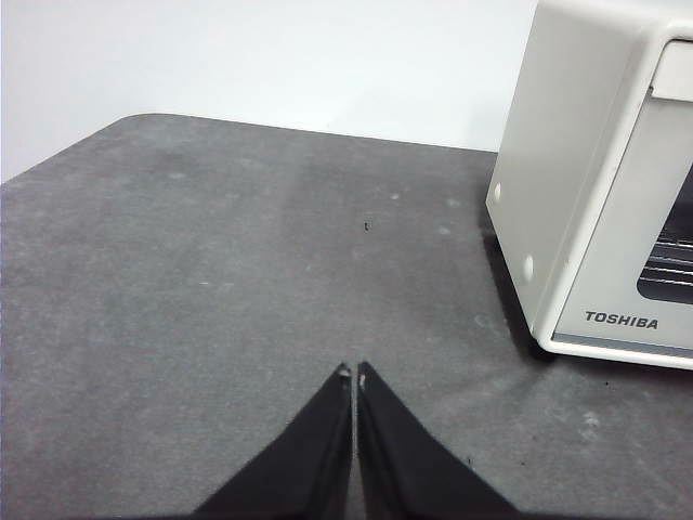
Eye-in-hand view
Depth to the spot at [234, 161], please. 58.8 cm
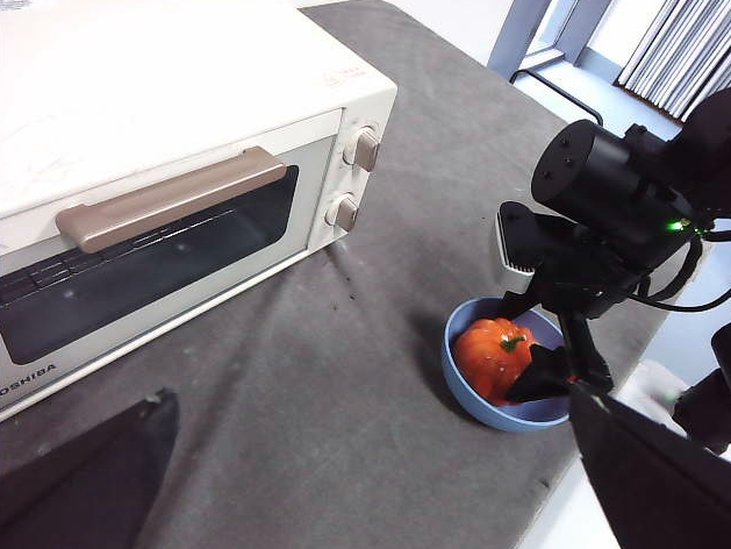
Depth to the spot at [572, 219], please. 39.0 cm
